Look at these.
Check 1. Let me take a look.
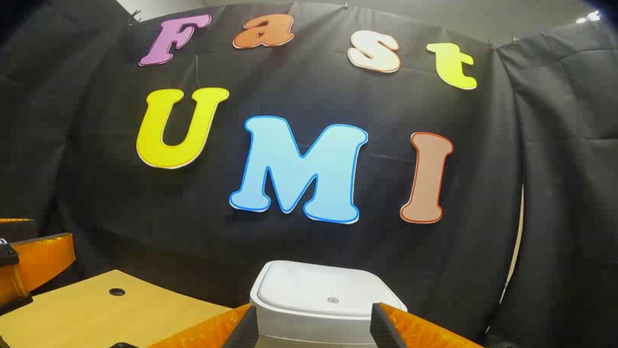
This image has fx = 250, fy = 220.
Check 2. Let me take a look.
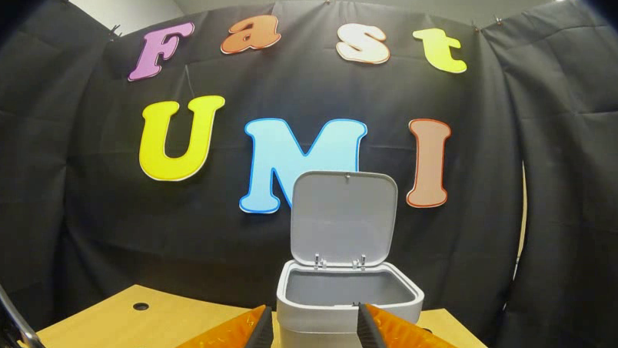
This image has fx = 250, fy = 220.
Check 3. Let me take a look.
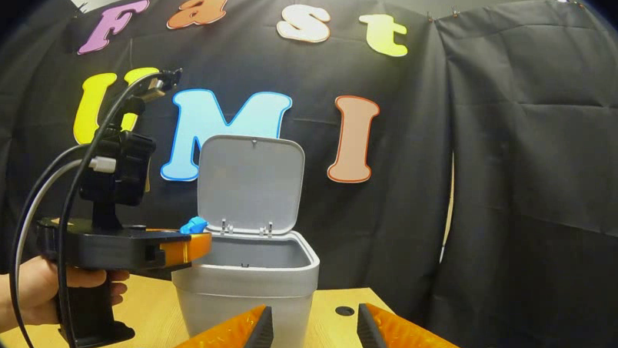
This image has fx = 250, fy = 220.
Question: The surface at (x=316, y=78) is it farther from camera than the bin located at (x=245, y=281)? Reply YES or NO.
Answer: YES.

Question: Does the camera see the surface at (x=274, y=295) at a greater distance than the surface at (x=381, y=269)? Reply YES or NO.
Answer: NO.

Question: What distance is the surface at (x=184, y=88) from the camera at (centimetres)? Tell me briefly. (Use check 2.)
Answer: 71.1 centimeters from the camera.

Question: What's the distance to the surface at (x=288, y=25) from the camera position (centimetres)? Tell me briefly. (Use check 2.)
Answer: Looks like 74.4 centimeters.

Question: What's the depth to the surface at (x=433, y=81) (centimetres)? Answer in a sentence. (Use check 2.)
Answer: That's 69.9 centimeters.

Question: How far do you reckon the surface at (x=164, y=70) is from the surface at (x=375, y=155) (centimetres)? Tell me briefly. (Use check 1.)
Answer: Roughly 80.6 centimeters.

